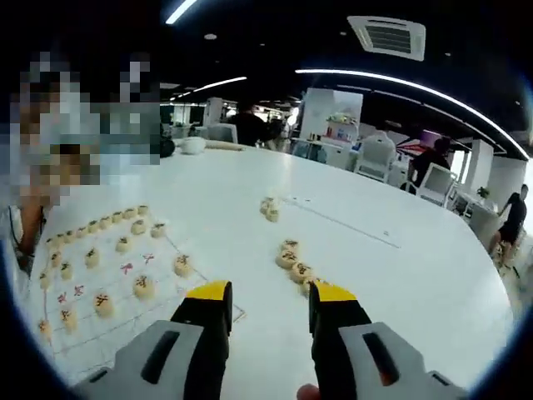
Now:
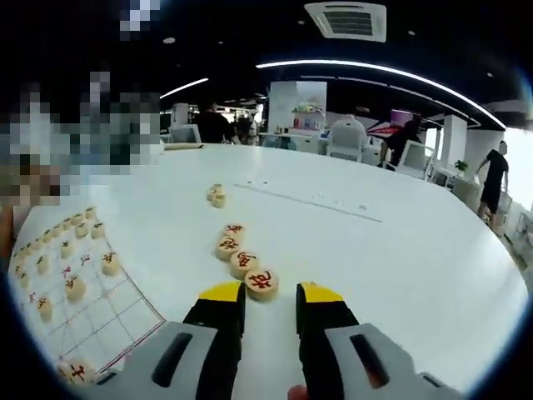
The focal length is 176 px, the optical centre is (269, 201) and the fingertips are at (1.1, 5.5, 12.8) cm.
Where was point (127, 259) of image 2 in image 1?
[198, 261]
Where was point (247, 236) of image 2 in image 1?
[300, 250]
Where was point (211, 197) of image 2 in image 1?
[265, 211]
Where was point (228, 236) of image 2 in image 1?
[287, 249]
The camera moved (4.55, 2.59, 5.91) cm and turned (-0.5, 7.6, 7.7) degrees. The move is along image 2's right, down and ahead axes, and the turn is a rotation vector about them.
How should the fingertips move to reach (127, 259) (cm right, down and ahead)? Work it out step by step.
In image 1: (198, 261)
Lens distortion: too large to triangulate
Depth ≈ 13.4 cm
Right of the camera ≈ -15.3 cm
Down from the camera ≈ 6.2 cm
Offset = (right, down, depth) - fingertips = (-15.3, 6.2, 13.4) - (1.1, 5.5, 12.8) = (-16.4, 0.7, 0.6) cm
Is that point where the fingertips would close? no
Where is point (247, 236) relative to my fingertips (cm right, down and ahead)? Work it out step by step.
In image 1: (300, 250)
Lens distortion: too large to triangulate
Depth ≈ 19.9 cm
Right of the camera = (x - centre x) * depth / focal length = (247 - 269) * 19.9 / 176 = -2.5 cm
Down from the camera = (y - centre y) * depth / focal length = (236 - 201) * 19.9 / 176 = 4.0 cm
Offset = (right, down, depth) - fingertips = (-2.5, 4.0, 19.9) - (1.1, 5.5, 12.8) = (-3.6, -1.5, 7.1) cm
Is that point where the fingertips would close? no
